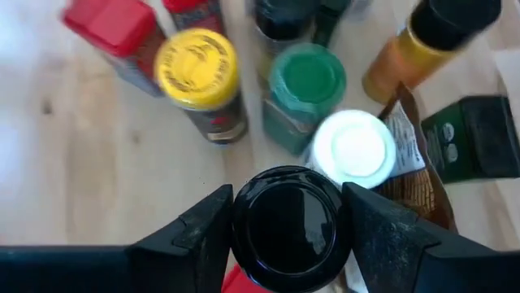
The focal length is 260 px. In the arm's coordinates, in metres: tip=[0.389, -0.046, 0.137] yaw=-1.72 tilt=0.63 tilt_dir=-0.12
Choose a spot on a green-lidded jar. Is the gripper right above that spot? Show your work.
Green-lidded jar: at (306, 81)
Going straight down, the gripper lands at: (286, 194)
Offset right in the image ≈ 0.016 m
Offset up in the image ≈ 0.069 m
Image right, in the arm's axes = (cos(yaw), sin(yaw)) = (cos(-1.72), sin(-1.72)) = (-0.149, -0.989)
Image up, in the arm's axes = (-sin(yaw), cos(yaw)) = (0.989, -0.149)
Move = offset right × image right + offset up × image up = 0.016 × (-0.149, -0.989) + 0.069 × (0.989, -0.149) = (0.066, -0.026) m
Goal = tip + move = (0.389, -0.046) + (0.066, -0.026) = (0.455, -0.072) m
Distance to move = √(0.066² + (-0.026)²) = 0.071 m
Lined up (within 0.02 m)? 0.071 ≥ 0.02, so no
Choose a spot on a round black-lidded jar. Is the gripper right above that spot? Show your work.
Round black-lidded jar: at (285, 228)
Going straight down, the gripper lands at: (286, 194)
Offset right in the image ≈ -0.002 m
Offset up in the image ≈ -0.013 m
Image right, in the arm's axes = (cos(yaw), sin(yaw)) = (cos(-1.72), sin(-1.72)) = (-0.149, -0.989)
Image up, in the arm's axes = (-sin(yaw), cos(yaw)) = (0.989, -0.149)
Move = offset right × image right + offset up × image up = -0.002 × (-0.149, -0.989) + (-0.013) × (0.989, -0.149) = (-0.013, 0.004) m
Goal = tip + move = (0.389, -0.046) + (-0.013, 0.004) = (0.376, -0.042) m
Distance to move = √((-0.013)² + 0.004²) = 0.014 m
Lined up (within 0.02 m)? 0.014 < 0.02, so yes
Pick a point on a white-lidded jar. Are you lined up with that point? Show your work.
White-lidded jar: at (350, 150)
Going straight down, the gripper lands at: (286, 194)
Offset right in the image ≈ 0.038 m
Offset up in the image ≈ 0.028 m
Image right, in the arm's axes = (cos(yaw), sin(yaw)) = (cos(-1.72), sin(-1.72)) = (-0.149, -0.989)
Image up, in the arm's axes = (-sin(yaw), cos(yaw)) = (0.989, -0.149)
Move = offset right × image right + offset up × image up = 0.038 × (-0.149, -0.989) + 0.028 × (0.989, -0.149) = (0.022, -0.042) m
Goal = tip + move = (0.389, -0.046) + (0.022, -0.042) = (0.411, -0.088) m
Distance to move = √(0.022² + (-0.042)²) = 0.047 m
Lined up (within 0.02 m)? 0.047 ≥ 0.02, so no
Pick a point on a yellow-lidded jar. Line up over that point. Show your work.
Yellow-lidded jar: at (197, 69)
Going straight down, the gripper lands at: (286, 194)
Offset right in the image ≈ -0.049 m
Offset up in the image ≈ 0.077 m
Image right, in the arm's axes = (cos(yaw), sin(yaw)) = (cos(-1.72), sin(-1.72)) = (-0.149, -0.989)
Image up, in the arm's axes = (-sin(yaw), cos(yaw)) = (0.989, -0.149)
Move = offset right × image right + offset up × image up = -0.049 × (-0.149, -0.989) + 0.077 × (0.989, -0.149) = (0.083, 0.037) m
Goal = tip + move = (0.389, -0.046) + (0.083, 0.037) = (0.472, -0.009) m
Distance to move = √(0.083² + 0.037²) = 0.091 m
Lined up to begin with (within 0.02 m)? 0.091 ≥ 0.02, so no
